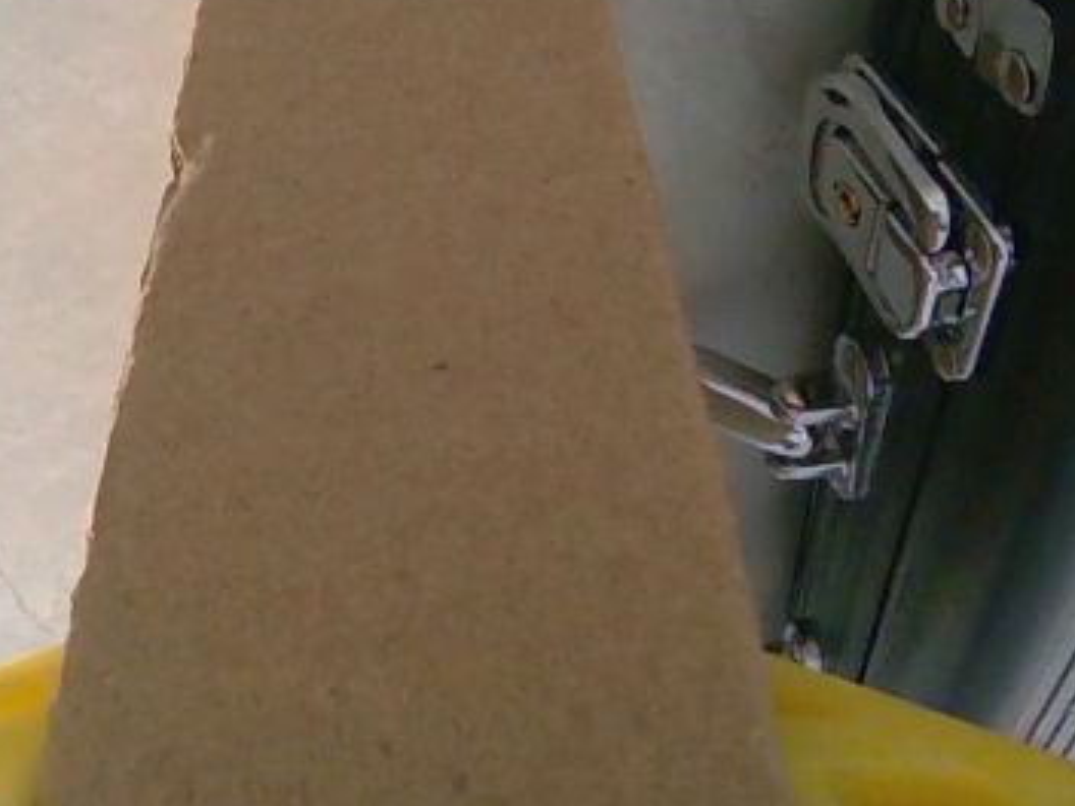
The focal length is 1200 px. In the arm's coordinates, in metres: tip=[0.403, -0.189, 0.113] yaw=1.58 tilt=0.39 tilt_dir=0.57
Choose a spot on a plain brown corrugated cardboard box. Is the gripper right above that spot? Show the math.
Plain brown corrugated cardboard box: pixel (413, 706)
Going straight down, the gripper lands at: (234, 33)
Error right in the picture ≈ -0.002 m
Error up in the picture ≈ 0.026 m (as if seen from straight overhead; perspective puts the point's pixel below the landing spot)
Picture right, in the arm's axes = (cos(yaw), sin(yaw)) = (cos(1.58), sin(1.58)) = (-0.009, 1.000)
Picture up, in the arm's axes = (-sin(yaw), cos(yaw)) = (-1.000, -0.009)
Move = error right · picture right + error up · picture up = -0.002 · (-0.009, 1.000) + 0.026 · (-1.000, -0.009) = (-0.026, -0.002) m
Target = tip + move = (0.403, -0.189) + (-0.026, -0.002) = (0.377, -0.191) m
Length of the move = √((-0.026)² + (-0.002)²) = 0.026 m
Lined up (within 0.02 m)? 0.026 ≥ 0.02, so no
